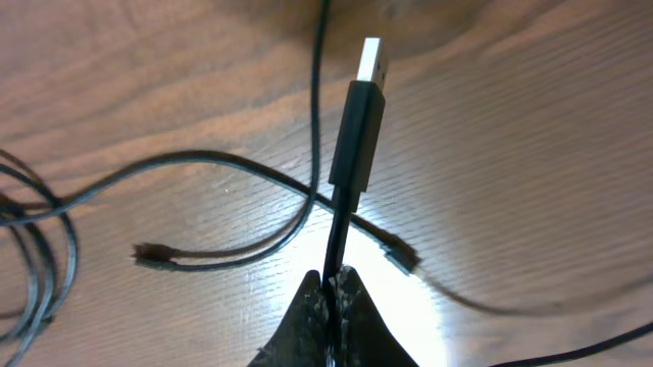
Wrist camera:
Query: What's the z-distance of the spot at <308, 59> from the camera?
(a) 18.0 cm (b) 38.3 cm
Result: (a) 18.0 cm
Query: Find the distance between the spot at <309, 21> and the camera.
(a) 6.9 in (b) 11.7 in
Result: (a) 6.9 in
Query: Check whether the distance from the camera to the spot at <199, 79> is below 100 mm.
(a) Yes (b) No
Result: (b) No
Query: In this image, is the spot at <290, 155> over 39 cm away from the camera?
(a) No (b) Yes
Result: (a) No
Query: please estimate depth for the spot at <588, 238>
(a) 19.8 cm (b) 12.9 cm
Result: (a) 19.8 cm
